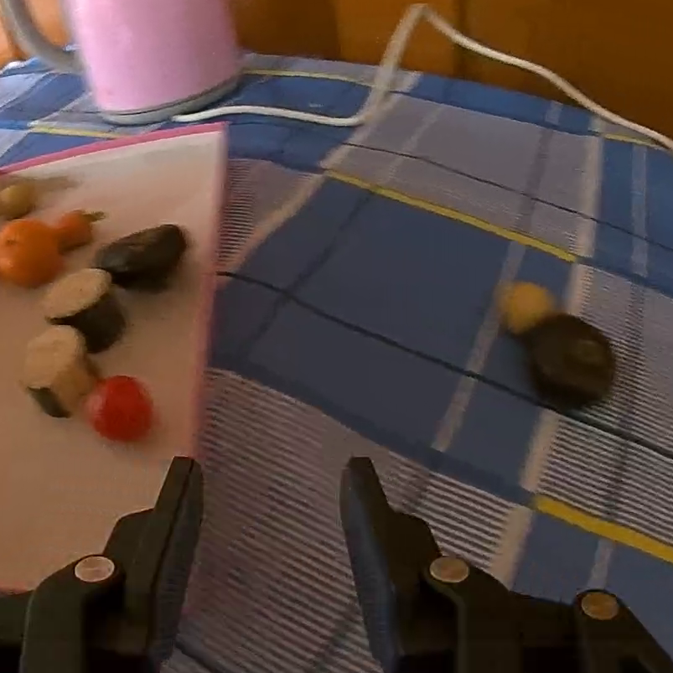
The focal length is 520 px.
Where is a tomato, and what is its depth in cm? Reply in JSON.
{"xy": [119, 409], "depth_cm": 18.6}
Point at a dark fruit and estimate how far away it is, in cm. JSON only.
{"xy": [572, 356], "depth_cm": 18.7}
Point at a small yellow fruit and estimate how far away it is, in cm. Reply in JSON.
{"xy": [525, 302], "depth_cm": 21.3}
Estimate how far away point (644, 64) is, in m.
0.311
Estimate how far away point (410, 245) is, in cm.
27.0
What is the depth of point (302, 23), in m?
0.474
